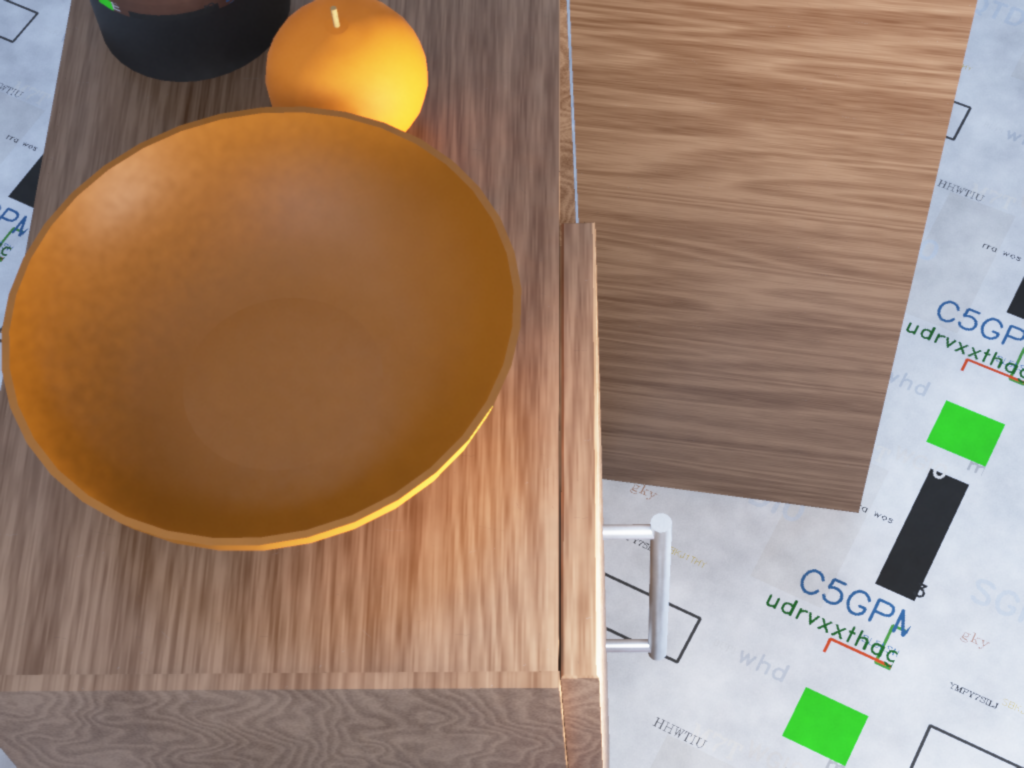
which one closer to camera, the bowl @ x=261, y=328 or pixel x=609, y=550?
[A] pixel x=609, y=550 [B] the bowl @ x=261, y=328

B

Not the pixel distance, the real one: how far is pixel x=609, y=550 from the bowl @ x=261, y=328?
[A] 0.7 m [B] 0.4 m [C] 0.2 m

A

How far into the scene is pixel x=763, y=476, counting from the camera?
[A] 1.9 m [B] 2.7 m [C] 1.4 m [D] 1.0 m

C

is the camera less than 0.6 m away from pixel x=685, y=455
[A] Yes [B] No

B

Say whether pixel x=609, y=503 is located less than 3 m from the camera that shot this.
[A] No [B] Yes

B

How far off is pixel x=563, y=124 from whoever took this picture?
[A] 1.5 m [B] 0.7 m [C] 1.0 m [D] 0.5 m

C

